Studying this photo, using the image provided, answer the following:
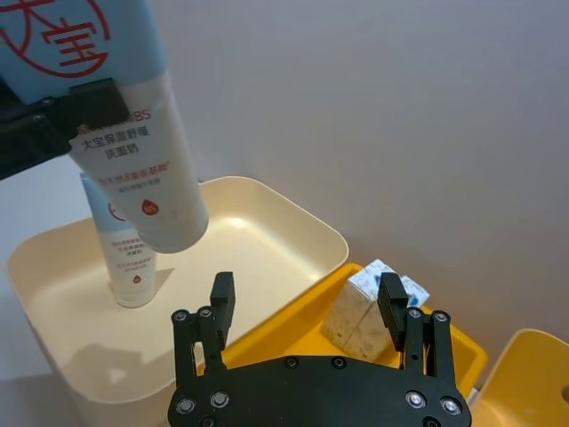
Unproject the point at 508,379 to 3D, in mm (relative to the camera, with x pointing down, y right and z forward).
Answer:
(174, 234, 363)

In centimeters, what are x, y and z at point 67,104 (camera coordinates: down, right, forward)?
(-3.8, -7.6, 12.1)

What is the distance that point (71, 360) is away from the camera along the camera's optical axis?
35.6 cm

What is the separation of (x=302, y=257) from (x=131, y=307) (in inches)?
9.56

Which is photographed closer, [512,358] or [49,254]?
[512,358]

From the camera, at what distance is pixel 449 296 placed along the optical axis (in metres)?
0.399

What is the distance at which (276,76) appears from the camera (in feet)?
1.569

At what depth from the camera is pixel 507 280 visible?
1.149ft

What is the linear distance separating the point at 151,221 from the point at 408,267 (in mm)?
337

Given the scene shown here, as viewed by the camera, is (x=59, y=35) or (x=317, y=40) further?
(x=317, y=40)

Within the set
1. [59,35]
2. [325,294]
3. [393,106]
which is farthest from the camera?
[325,294]

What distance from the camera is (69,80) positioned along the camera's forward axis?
0.386 feet

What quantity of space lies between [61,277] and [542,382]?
549 mm

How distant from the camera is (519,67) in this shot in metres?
0.290

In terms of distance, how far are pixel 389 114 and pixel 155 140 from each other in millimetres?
302

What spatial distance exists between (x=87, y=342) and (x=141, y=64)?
0.356m

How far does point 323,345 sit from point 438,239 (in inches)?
7.13

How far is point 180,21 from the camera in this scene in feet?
1.895

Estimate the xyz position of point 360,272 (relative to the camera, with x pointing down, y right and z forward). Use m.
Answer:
(0.064, 0.081, 0.380)

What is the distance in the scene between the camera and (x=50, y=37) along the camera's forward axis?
10.7cm

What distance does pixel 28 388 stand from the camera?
33.0 cm

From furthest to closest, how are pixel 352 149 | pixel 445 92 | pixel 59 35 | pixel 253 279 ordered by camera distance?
pixel 253 279
pixel 352 149
pixel 445 92
pixel 59 35

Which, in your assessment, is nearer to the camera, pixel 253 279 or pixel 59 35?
pixel 59 35
